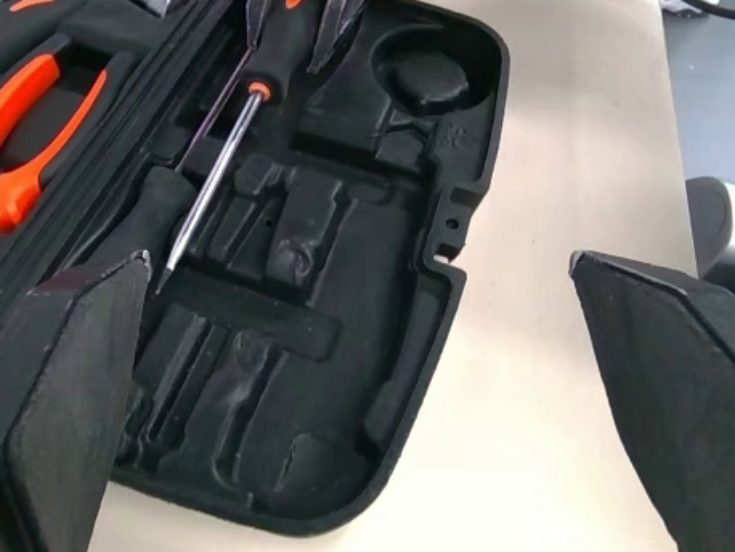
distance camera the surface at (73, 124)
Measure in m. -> 0.244 meters
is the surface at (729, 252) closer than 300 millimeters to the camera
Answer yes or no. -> no
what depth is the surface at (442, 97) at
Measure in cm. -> 28.3 centimeters
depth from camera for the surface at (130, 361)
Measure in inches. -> 3.7 inches
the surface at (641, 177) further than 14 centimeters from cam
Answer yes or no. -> yes
